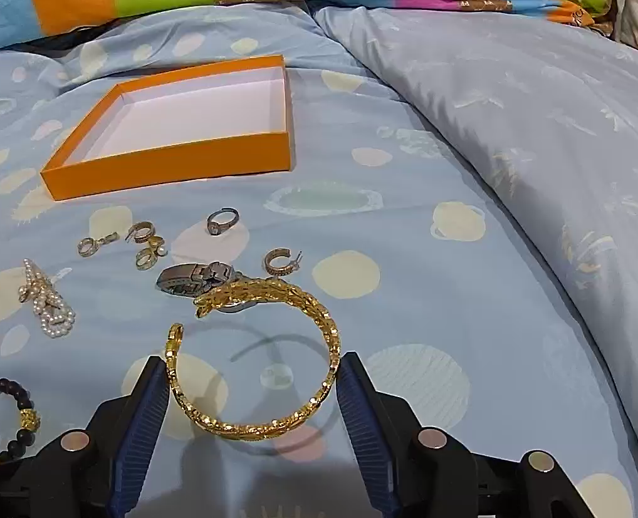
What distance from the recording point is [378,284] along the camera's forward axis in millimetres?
201

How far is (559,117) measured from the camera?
10.83 inches

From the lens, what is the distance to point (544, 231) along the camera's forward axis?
20.0cm

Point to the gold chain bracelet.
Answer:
(271, 369)

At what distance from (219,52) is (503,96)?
34.0cm

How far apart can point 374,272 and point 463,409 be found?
0.086 meters

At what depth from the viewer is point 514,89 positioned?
1.024ft

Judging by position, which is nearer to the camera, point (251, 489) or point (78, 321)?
point (251, 489)

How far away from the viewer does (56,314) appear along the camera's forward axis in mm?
183

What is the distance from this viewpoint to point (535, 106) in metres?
0.288

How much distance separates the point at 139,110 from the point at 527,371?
44.0cm

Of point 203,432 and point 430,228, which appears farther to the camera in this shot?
point 430,228

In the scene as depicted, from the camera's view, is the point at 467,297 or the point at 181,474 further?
the point at 467,297

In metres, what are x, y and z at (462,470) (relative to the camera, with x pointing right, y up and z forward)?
(0.031, -0.042, 0.067)

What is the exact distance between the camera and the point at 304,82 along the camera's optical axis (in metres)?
0.392

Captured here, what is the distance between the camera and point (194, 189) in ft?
0.872

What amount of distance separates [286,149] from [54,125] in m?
0.345

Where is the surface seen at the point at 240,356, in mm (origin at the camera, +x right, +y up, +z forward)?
(-35, -45, 171)
